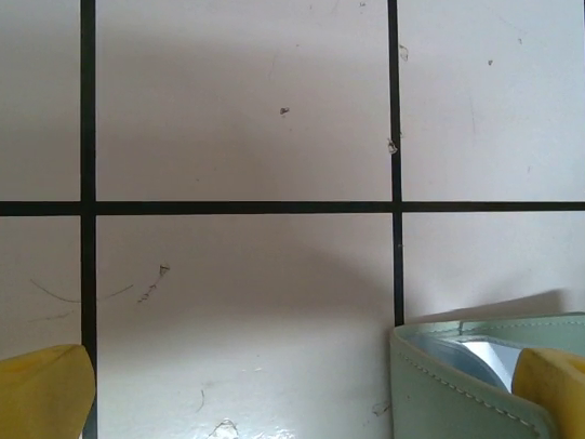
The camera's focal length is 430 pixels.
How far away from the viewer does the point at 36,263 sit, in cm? 11.5 cm
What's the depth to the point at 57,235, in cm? 11.7 cm
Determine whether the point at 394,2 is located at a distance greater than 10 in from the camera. no
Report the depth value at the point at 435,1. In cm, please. 15.8 cm
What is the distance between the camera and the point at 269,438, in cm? 13.5 cm
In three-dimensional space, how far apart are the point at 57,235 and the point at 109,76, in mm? 47 mm
